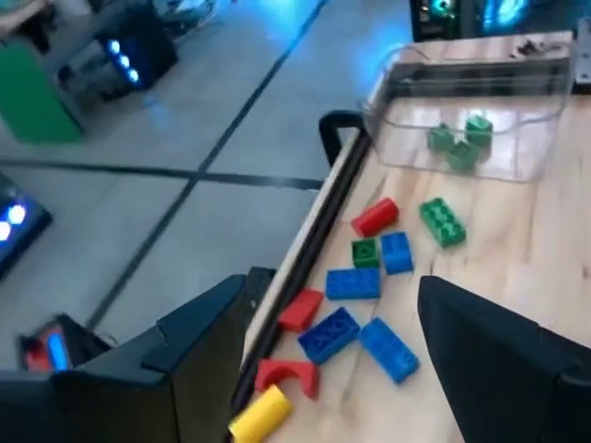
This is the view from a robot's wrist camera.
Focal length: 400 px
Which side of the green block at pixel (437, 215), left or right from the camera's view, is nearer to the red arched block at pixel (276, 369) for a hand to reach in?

left

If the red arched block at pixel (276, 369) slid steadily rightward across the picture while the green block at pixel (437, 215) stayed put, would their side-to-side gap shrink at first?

yes

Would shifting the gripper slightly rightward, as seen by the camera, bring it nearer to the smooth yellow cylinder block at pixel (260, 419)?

no

